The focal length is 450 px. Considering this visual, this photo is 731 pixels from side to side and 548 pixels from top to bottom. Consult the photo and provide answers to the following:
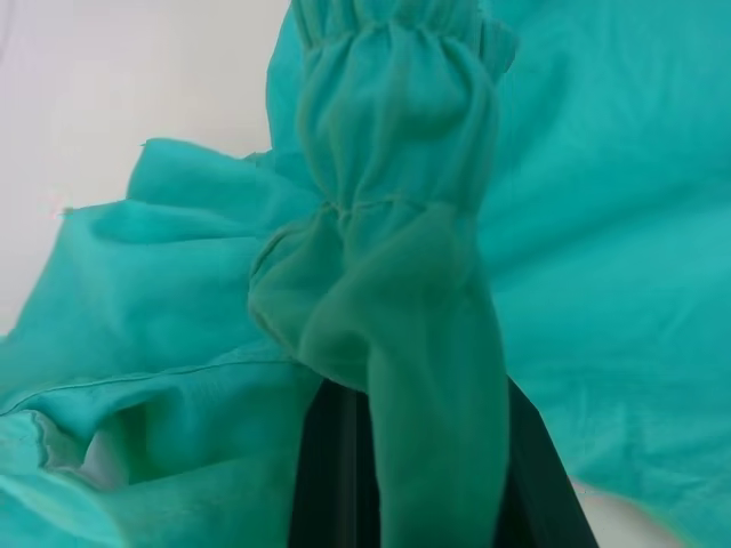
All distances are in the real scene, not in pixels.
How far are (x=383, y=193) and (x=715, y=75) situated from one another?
152mm

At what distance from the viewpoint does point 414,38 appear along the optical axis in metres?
0.078

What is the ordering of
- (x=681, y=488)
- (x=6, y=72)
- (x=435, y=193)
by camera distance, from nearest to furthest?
(x=435, y=193) < (x=681, y=488) < (x=6, y=72)

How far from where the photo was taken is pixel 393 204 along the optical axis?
7.1 centimetres

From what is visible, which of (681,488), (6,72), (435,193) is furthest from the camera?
(6,72)

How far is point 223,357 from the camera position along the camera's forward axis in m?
0.098

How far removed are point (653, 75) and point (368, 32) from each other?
0.129m

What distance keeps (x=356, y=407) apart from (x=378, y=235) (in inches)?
1.02

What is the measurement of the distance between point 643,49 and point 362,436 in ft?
0.547

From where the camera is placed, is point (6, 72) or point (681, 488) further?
point (6, 72)

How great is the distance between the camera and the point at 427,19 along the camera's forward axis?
0.079m

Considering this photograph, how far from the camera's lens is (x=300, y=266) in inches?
2.91

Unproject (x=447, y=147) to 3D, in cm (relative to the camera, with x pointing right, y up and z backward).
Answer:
(1.4, 2.2, -7.6)

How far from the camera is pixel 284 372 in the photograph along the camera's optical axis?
0.087 m

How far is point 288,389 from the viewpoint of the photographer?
0.284ft

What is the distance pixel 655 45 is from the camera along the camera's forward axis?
0.154 m

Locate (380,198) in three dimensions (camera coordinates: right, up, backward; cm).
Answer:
(0.2, 1.3, -7.3)

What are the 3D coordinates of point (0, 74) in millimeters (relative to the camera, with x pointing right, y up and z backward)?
(-196, 109, -238)

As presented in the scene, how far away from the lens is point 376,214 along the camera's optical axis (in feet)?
0.233

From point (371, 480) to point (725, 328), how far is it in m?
0.147

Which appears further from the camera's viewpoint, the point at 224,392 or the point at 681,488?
the point at 681,488

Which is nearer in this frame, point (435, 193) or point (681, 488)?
point (435, 193)
